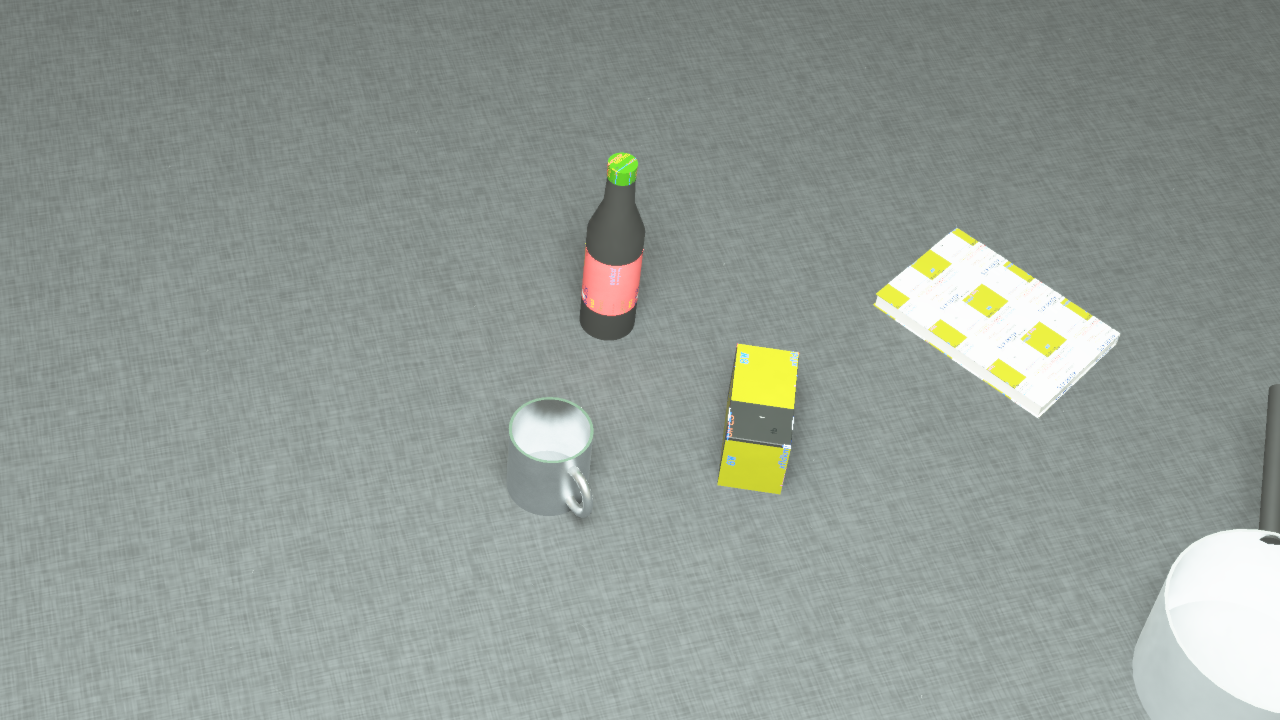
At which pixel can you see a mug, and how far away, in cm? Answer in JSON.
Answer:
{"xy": [550, 440], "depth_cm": 186.3}

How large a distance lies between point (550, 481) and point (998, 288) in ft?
1.939

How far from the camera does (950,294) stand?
204.8cm

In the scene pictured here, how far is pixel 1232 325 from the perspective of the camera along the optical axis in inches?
81.79

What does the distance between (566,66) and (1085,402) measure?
758 mm

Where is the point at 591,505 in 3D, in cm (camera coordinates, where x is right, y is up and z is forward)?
(-4.6, -13.9, 177.5)

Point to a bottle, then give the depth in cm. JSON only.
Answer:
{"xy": [613, 255], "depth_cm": 188.9}

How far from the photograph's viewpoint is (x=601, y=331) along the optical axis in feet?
6.484

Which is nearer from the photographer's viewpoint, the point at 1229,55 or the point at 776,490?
the point at 776,490

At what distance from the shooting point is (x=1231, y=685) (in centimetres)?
175.7

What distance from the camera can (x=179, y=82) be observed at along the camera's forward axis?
2202 millimetres

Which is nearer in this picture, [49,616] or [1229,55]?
[49,616]

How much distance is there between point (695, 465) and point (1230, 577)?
0.533 m

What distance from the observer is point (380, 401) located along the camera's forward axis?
1.906 metres

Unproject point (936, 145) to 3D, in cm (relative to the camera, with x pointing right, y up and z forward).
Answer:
(35.8, 25.9, 223.8)

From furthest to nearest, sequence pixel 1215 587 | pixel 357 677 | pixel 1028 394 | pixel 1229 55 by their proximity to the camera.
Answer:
1. pixel 1229 55
2. pixel 1028 394
3. pixel 1215 587
4. pixel 357 677

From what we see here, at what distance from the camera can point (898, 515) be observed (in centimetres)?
186.3

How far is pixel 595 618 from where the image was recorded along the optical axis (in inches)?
69.02

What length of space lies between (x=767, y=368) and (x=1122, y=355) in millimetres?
432
